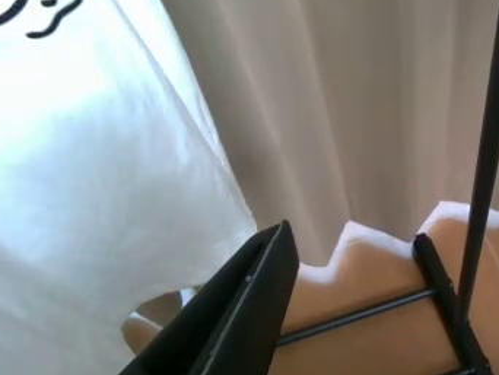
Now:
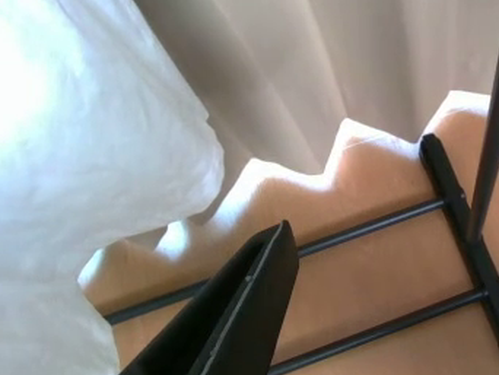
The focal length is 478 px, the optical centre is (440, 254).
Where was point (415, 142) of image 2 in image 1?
[409, 241]
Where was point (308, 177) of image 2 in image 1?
[314, 269]
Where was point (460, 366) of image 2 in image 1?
out of view
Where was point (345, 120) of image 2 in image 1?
[348, 222]
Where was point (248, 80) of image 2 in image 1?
[275, 180]
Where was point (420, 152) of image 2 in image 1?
[413, 249]
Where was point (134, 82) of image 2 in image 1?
[205, 164]
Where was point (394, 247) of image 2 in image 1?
[388, 331]
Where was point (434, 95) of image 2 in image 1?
[425, 201]
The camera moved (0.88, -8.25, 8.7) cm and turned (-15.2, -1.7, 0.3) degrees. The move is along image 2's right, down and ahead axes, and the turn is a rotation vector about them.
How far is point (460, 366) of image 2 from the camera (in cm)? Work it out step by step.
In image 1: out of view, so can't triangulate
Depth by eye: about 74.3 cm
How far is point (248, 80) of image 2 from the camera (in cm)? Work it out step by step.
In image 1: (275, 180)
Lens distortion: small
Corrected for the turn = (275, 180) rotated by (15.2, 1.7, -0.3) degrees = (277, 44)
Disparity in y = 44 - 80 = -36 px
Pixels from centre = 44 - 254 = -210 px
Depth = (focal length * move down - pixels from centre * move ahead) / disparity = (478 * (-8.25) - (-210) * 8.7) / (-36) = (-3943.5 - (-1827)) / (-36) = -2116.5 / (-36) = 58.8 cm
